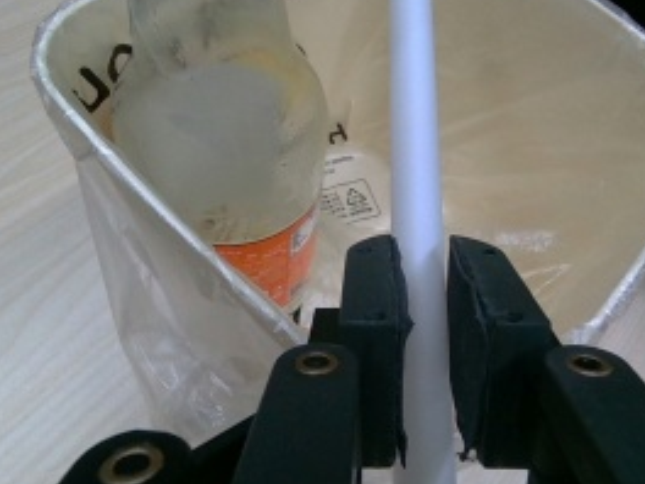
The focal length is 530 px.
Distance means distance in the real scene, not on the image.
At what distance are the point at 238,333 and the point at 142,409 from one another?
0.137 metres

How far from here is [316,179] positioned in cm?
17.1

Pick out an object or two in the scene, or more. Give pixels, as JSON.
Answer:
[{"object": "white tube", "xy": [414, 147]}]

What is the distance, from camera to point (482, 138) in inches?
9.41

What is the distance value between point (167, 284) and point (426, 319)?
7.3 centimetres

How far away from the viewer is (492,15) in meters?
0.204

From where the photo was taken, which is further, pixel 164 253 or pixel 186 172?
pixel 186 172

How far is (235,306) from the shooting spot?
4.61 inches

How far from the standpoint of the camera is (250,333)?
12.1 centimetres

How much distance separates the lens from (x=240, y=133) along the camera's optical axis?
146mm

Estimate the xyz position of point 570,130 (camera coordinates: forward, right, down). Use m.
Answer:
(0.202, 0.098, -0.044)

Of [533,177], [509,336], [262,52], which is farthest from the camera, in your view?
[533,177]

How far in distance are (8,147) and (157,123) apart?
0.197 m

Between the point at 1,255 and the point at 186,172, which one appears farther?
the point at 1,255

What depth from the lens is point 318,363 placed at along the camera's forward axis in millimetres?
74

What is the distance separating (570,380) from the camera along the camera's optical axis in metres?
0.065

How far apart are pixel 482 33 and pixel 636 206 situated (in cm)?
9.3

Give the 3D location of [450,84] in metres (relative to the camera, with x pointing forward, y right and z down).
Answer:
(0.238, 0.058, -0.071)
